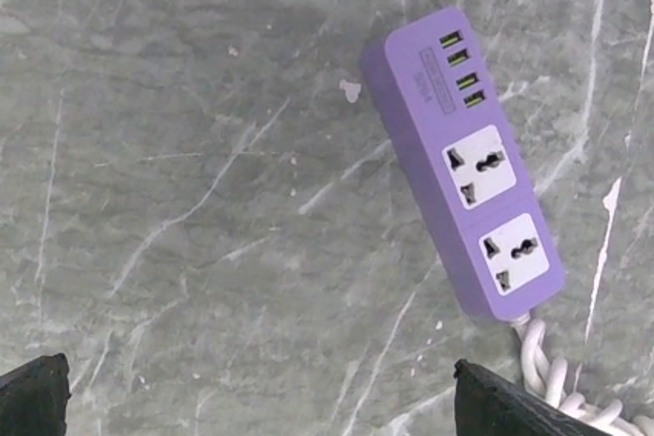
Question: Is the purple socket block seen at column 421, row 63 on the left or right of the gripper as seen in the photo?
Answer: right

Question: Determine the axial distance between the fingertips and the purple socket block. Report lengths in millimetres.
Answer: 210 mm

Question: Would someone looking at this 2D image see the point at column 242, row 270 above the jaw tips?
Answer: yes

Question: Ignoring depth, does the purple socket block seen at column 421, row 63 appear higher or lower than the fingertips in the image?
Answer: higher

